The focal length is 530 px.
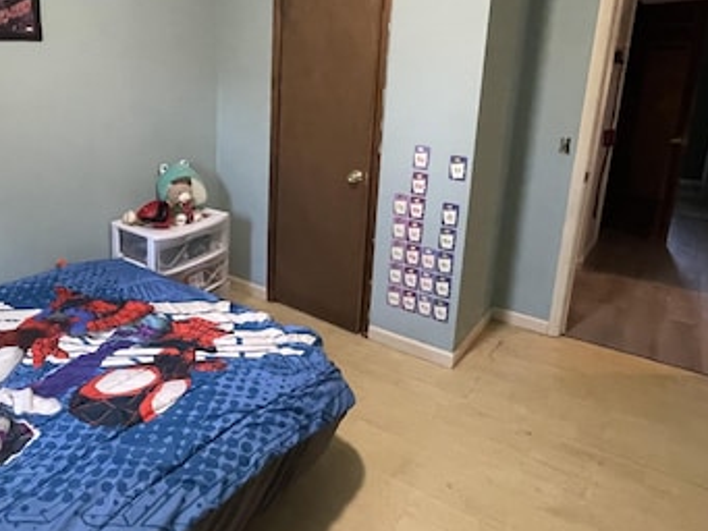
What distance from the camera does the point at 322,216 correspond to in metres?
2.97

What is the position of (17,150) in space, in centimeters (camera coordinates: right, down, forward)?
(-153, -52, 218)

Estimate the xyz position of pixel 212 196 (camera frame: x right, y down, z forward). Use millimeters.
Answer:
(-922, -460, 3308)

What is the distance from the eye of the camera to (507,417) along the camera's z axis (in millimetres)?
2519

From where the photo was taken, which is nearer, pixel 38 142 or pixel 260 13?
pixel 38 142

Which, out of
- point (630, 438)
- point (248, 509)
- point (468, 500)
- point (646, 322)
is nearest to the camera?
point (248, 509)

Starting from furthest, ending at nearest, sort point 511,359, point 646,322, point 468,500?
point 646,322
point 511,359
point 468,500

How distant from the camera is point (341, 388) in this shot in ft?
6.09

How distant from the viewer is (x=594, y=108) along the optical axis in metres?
2.80

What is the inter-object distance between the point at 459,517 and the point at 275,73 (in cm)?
223

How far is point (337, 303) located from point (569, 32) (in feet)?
6.13

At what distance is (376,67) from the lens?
255 cm

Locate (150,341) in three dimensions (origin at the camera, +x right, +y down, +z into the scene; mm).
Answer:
(-710, 250, 1814)

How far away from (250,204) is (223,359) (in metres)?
1.65

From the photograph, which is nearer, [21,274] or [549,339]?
[21,274]

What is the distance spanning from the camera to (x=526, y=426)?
8.13 ft

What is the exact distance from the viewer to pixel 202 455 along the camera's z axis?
55.6 inches

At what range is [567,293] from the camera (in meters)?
3.19

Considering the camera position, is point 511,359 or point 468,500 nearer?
point 468,500

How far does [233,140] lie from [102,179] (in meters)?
0.86

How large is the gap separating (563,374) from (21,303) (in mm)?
2499

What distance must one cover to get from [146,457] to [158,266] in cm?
152

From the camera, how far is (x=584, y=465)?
2.30m
